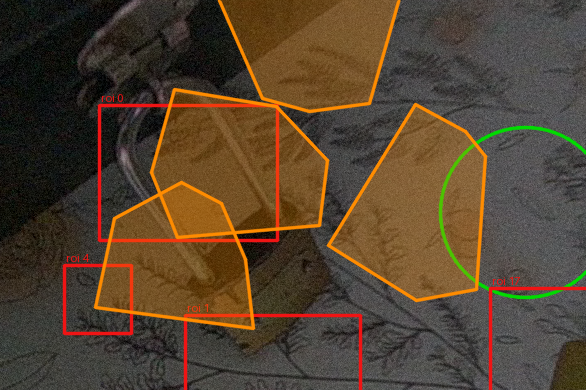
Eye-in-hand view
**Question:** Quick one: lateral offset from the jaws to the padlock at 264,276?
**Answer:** 6 mm right

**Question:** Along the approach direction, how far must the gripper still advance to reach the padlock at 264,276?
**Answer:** 46 mm

